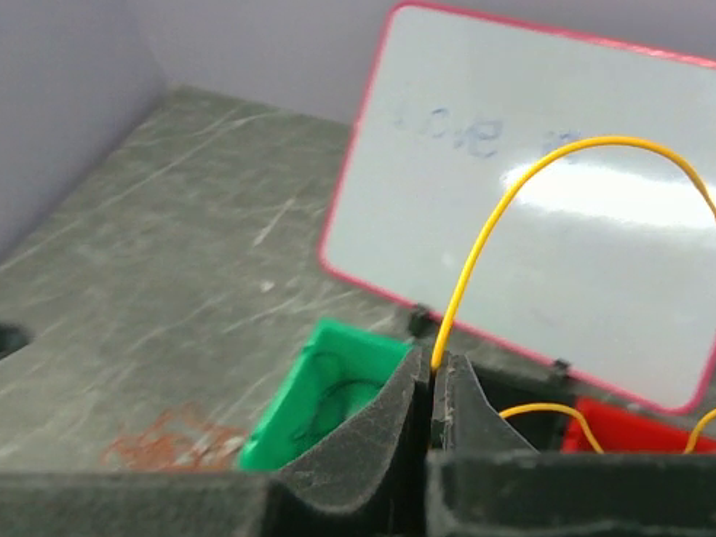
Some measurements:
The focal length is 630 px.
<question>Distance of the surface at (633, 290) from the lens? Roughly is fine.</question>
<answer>21 in</answer>
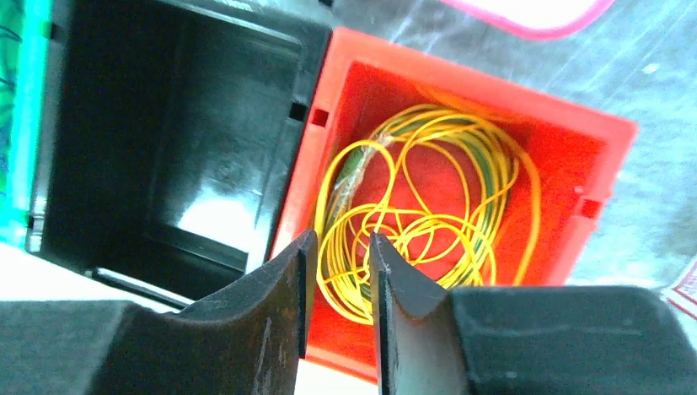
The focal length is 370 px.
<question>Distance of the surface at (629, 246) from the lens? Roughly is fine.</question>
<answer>8 in</answer>
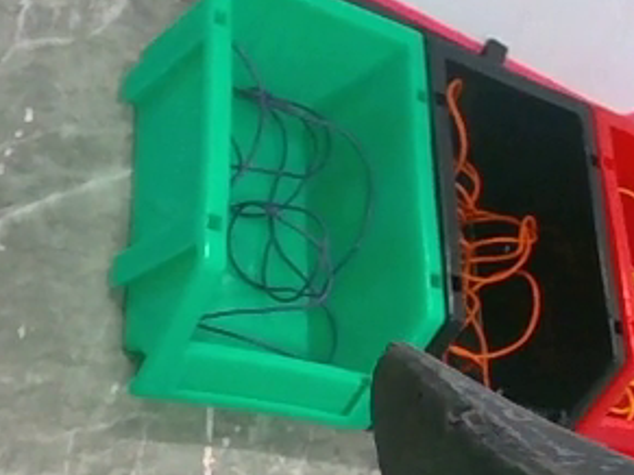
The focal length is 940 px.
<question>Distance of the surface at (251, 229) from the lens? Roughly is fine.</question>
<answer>18 in</answer>
